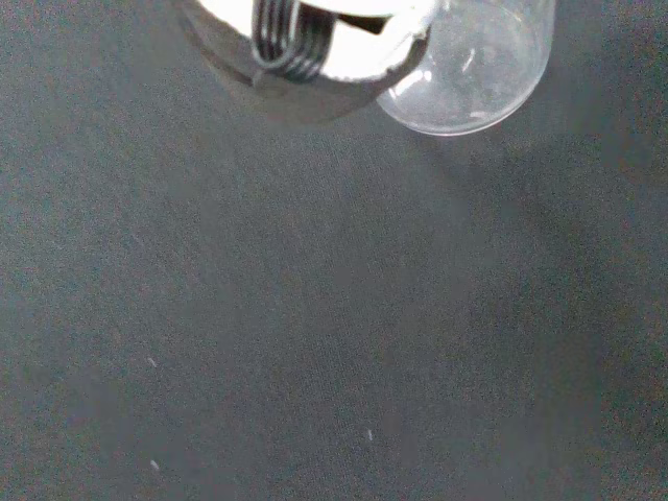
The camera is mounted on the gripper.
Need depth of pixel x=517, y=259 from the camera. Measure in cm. 17.3 cm
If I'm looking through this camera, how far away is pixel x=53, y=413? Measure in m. 0.164 m
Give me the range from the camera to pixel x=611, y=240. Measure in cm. 17.4 cm
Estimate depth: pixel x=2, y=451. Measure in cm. 16.1 cm
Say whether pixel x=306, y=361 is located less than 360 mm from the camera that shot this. yes
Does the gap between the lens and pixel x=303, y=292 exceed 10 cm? yes
